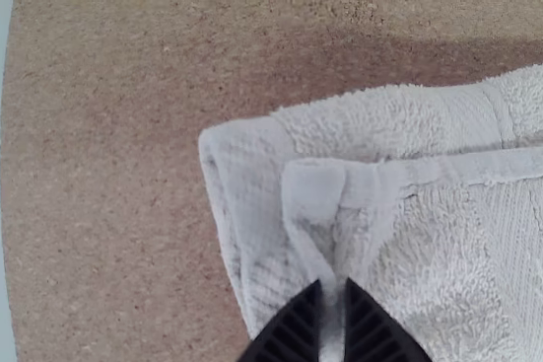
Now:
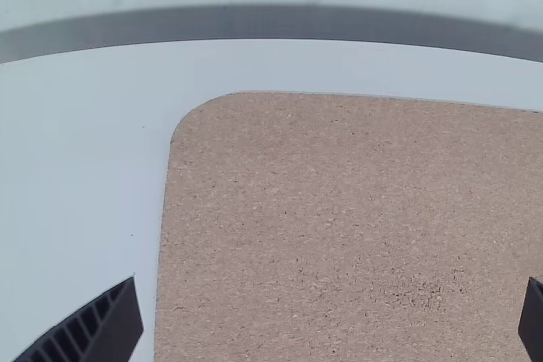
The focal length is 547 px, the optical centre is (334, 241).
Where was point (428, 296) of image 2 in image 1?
[355, 6]
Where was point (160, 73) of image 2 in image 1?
out of view
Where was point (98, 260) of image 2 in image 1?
out of view
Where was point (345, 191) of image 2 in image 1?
out of view
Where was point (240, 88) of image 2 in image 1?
out of view
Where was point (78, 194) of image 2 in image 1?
out of view
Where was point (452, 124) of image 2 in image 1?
out of view
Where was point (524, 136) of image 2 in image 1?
out of view
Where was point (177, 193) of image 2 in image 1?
out of view
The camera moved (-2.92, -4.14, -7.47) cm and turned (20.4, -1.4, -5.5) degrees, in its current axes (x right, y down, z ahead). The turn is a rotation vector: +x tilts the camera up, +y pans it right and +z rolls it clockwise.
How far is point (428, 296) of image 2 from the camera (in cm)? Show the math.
In image 1: (355, 6)
Lens distortion: too large to triangulate
Depth: about 26.0 cm
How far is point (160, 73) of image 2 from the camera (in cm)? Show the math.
In image 1: out of view, so can't triangulate
Depth: about 29.6 cm
